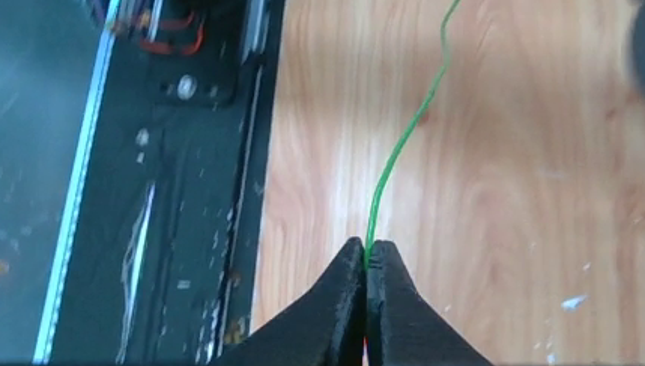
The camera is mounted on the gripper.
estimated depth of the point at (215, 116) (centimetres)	51.6
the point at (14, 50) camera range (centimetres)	55.9
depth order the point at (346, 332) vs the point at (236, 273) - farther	point at (236, 273)
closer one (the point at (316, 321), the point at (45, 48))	point at (316, 321)
